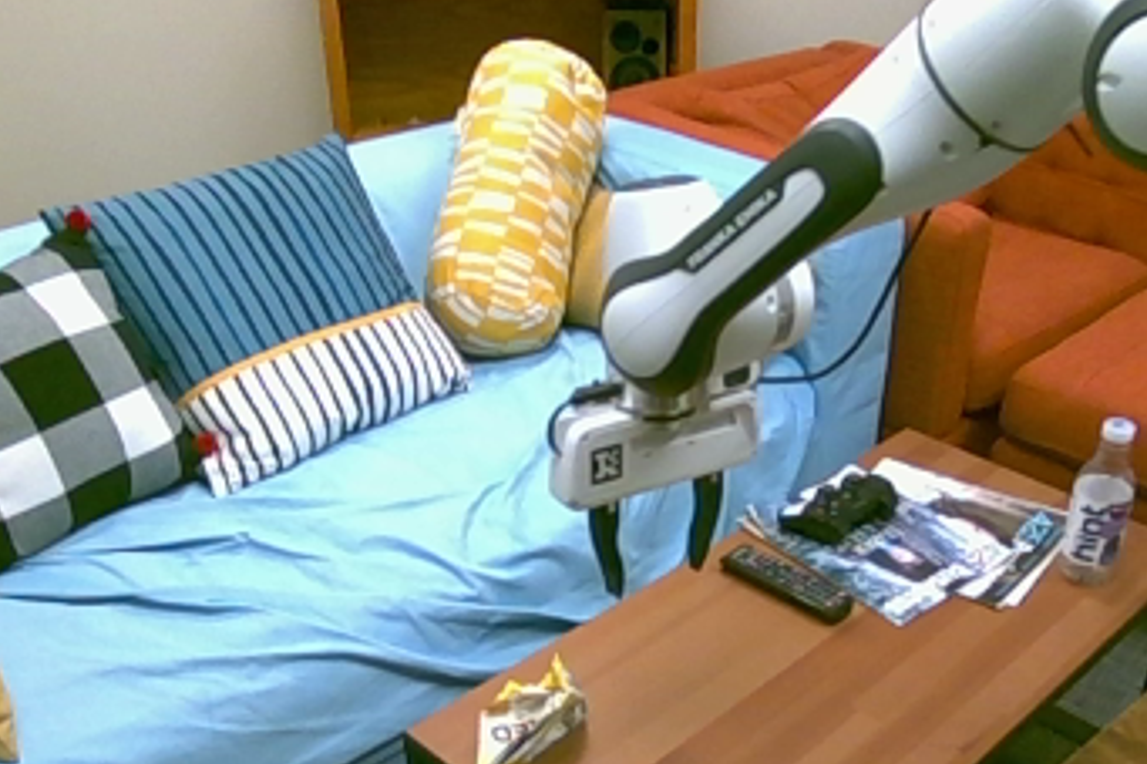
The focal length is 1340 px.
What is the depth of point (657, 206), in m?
1.01
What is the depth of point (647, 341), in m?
0.93
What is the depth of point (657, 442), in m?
1.12
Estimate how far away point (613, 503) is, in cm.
112.5
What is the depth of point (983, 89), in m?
0.78
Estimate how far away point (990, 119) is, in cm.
79.0
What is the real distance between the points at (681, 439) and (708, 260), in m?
0.26
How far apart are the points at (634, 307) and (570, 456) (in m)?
0.18
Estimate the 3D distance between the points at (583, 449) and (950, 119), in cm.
40.1
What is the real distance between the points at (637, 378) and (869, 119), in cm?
24.0
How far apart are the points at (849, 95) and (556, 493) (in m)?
0.41
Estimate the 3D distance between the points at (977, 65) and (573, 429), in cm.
43.1
